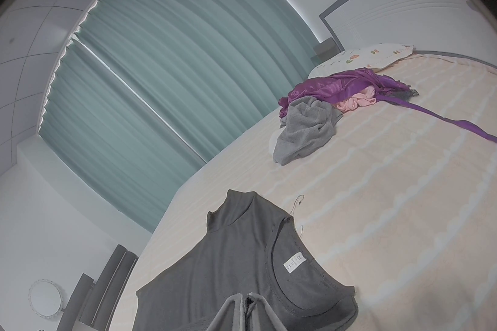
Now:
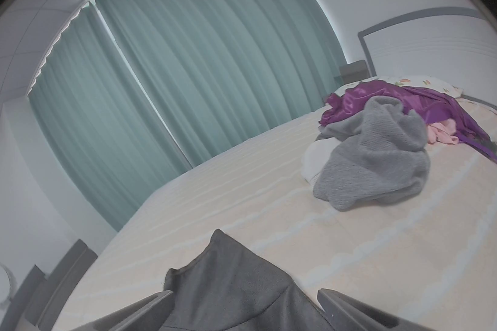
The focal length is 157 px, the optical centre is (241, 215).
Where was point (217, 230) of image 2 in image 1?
[229, 190]
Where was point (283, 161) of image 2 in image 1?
[264, 145]
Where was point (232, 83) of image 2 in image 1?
[222, 86]
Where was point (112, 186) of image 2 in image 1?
[139, 193]
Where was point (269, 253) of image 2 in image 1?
[252, 191]
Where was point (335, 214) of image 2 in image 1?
[280, 167]
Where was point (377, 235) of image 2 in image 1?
[294, 170]
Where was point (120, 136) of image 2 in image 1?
[138, 150]
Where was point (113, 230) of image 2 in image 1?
[147, 231]
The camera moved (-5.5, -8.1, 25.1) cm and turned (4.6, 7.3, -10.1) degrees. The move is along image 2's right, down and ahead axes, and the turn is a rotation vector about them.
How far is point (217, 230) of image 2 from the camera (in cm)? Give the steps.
Same point in image 1: (229, 190)
Lens distortion: small
Without the rotation = (229, 190) rotated by (-4.6, -7.3, 10.1) degrees = (212, 199)
Disparity in y = 199 - 230 = -31 px
Pixels from centre = 199 - 215 = -16 px
Depth = (focal length * move down - pixels from centre * move ahead) / disparity = (157 * (-8.1) - (-16) * 25.1) / (-31) = (-1271.7 - (-401.6)) / (-31) = -870.1 / (-31) = 28.1 cm
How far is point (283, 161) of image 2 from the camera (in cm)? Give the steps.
Same point in image 1: (264, 145)
Lens distortion: small
Without the rotation = (264, 145) rotated by (-4.6, -7.3, 10.1) degrees = (254, 164)
Disparity in x = 254 - 283 = -29 px
Pixels from centre = 254 - 241 = 13 px
Depth = (focal length * move right - pixels from centre * move ahead) / disparity = (157 * (-5.5) - 13 * 25.1) / (-29) = (-863.5 - 326.3) / (-29) = -1189.8 / (-29) = 41.0 cm
